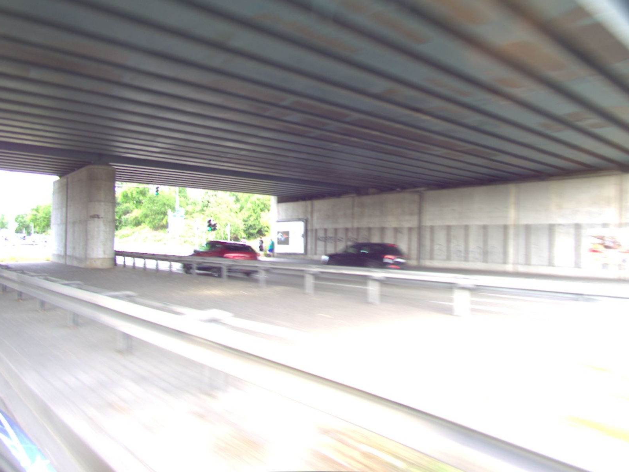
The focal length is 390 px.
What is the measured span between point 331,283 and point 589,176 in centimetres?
1312

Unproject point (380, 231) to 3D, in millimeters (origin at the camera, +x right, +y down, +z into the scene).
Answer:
(4379, -309, 25973)

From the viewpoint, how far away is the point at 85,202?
60.5ft

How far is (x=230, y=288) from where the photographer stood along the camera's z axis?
1094 centimetres

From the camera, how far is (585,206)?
57.9 ft

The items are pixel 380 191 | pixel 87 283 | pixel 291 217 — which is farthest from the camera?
pixel 291 217

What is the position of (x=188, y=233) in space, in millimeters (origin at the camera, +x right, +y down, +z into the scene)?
(-25019, -586, 78693)

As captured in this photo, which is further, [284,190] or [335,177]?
[284,190]

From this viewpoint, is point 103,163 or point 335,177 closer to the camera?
point 103,163

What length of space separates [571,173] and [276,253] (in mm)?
15317

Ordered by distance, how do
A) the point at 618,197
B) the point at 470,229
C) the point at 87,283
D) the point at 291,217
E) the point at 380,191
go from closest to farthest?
the point at 87,283
the point at 618,197
the point at 470,229
the point at 380,191
the point at 291,217

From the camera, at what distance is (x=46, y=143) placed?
15758 mm

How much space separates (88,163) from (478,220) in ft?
64.8

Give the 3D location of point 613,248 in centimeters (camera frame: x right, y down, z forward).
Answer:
(1296, 54, 1680)

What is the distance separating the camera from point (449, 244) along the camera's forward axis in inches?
878

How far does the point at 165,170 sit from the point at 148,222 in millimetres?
61624

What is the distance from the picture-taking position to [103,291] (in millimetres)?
9908

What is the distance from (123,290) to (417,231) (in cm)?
1786

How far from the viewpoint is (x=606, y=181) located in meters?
17.1

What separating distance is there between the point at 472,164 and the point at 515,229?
13.8 feet

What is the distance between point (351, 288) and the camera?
1336cm

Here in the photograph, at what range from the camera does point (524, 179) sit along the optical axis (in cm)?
2117
